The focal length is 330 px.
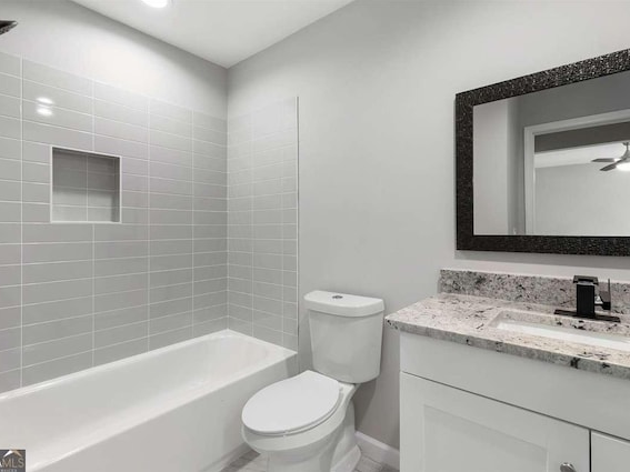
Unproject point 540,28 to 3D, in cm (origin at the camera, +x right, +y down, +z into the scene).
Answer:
(89, -82, 132)

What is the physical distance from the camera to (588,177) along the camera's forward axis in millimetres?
1244

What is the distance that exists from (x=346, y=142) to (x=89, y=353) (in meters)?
1.91

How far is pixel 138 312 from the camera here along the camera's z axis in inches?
83.0

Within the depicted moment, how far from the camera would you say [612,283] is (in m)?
1.18

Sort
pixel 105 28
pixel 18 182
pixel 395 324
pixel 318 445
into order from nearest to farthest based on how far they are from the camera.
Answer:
1. pixel 395 324
2. pixel 318 445
3. pixel 18 182
4. pixel 105 28

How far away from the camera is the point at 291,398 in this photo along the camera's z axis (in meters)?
1.54

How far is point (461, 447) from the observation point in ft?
3.26

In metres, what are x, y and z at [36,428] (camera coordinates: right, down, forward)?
(-1.37, 0.95, 1.61)

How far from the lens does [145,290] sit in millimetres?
2139

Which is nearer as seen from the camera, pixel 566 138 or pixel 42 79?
pixel 566 138

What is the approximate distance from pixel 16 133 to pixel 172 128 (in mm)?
848

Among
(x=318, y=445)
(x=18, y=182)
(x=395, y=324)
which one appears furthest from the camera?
(x=18, y=182)

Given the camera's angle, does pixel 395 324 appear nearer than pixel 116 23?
Yes

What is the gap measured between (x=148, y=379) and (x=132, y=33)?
85.6 inches

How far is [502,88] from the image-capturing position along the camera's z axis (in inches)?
55.1

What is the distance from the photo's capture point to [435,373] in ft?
3.40

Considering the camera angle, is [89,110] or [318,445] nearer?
[318,445]

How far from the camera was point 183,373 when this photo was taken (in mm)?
2261

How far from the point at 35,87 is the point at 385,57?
181cm

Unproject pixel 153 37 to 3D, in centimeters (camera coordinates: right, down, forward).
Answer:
(-105, -130, 216)

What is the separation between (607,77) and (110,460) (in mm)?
2383

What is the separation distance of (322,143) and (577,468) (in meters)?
1.75
